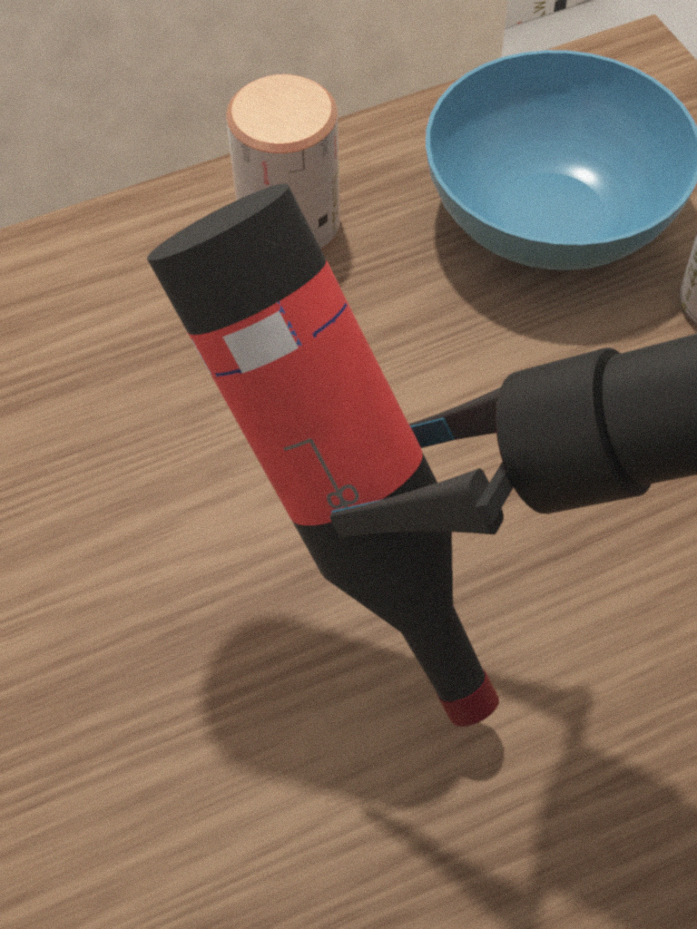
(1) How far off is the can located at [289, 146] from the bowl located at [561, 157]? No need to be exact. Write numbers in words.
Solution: Two hundred forty millimetres.
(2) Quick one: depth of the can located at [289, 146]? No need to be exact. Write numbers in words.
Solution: Eight hundred forty-six millimetres.
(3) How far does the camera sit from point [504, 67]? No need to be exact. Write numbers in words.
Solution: Nine hundred forty-nine millimetres.
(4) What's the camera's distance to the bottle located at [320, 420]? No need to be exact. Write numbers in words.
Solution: Six hundred sixteen millimetres.
